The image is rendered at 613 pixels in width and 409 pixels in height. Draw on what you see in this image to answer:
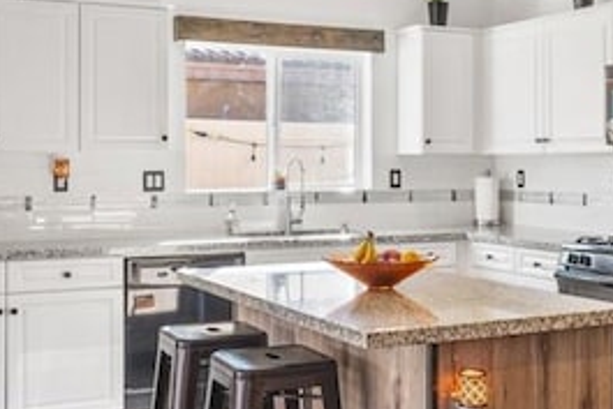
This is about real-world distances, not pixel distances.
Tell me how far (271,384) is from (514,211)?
4.02 meters

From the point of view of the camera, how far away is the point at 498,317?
2.64 meters

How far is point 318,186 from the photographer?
252 inches

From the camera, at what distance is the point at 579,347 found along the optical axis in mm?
2816

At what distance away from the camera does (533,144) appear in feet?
19.3

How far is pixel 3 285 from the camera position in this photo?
506 centimetres

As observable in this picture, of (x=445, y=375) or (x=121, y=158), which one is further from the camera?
(x=121, y=158)

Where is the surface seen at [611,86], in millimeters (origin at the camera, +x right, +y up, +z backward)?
(1586, 615, -5213)

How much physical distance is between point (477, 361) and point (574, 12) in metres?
3.37

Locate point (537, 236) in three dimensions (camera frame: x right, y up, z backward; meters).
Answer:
(1.35, -0.19, -5.92)

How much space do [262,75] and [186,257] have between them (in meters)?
1.42

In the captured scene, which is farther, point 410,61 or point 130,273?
point 410,61

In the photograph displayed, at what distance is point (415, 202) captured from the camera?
261 inches

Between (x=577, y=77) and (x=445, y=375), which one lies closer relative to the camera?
(x=445, y=375)

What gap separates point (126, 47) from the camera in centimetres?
555

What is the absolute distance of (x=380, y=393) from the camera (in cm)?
292

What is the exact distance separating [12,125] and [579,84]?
116 inches

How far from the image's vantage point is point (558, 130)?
223 inches

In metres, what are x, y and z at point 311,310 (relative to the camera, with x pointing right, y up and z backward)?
(0.02, -0.29, -2.86)

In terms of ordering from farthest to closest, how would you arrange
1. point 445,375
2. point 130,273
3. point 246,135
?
point 246,135
point 130,273
point 445,375

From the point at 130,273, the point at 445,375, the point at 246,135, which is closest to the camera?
the point at 445,375

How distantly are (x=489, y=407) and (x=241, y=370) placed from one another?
0.68 m

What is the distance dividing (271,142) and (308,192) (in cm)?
38
